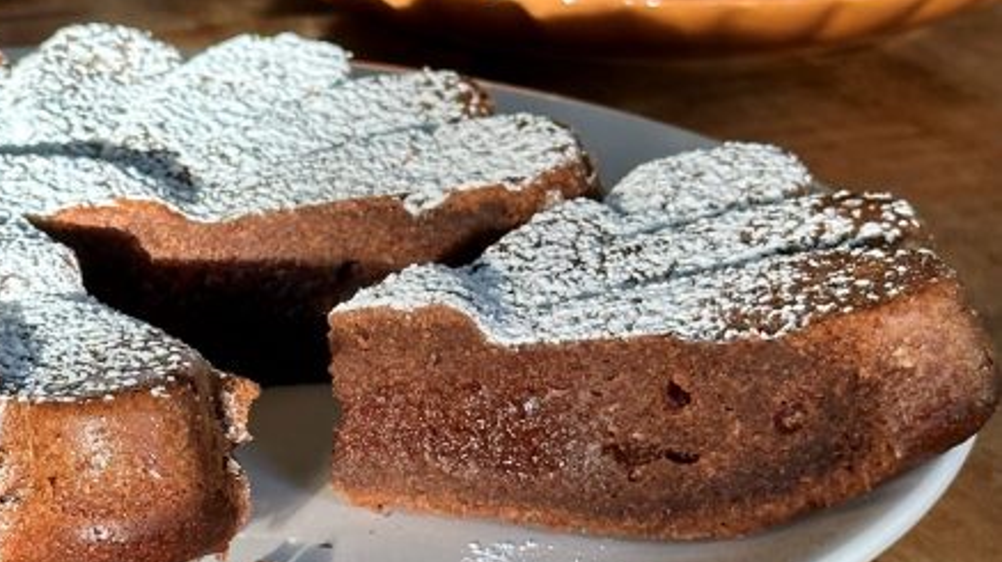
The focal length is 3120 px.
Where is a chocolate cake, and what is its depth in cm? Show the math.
Pixel: (666, 356)
Edges: (340, 402), (973, 315)
Apparent span = sqrt((973 - 340)^2 + (402 - 315)^2) = 639 px
Actual span ≈ 10.6 cm
Depth = focal length * actual span / apparent span = 3120 * 10.6 / 639 = 51.8 cm
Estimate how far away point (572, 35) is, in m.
0.66
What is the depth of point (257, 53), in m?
0.61
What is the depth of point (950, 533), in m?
0.54
